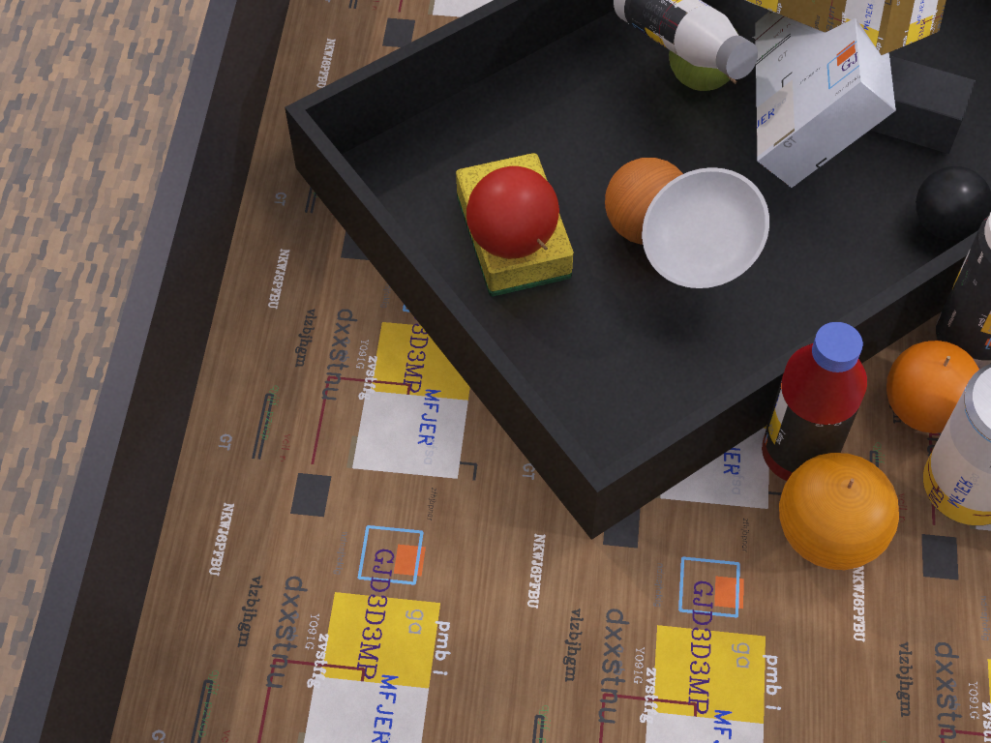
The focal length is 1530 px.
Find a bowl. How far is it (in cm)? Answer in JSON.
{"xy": [705, 227], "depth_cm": 113.3}
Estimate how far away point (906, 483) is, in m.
1.092
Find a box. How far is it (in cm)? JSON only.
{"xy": [815, 93], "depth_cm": 114.2}
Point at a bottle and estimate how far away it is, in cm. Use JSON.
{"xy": [692, 33], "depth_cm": 117.1}
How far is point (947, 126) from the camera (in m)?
1.214
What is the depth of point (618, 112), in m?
1.263
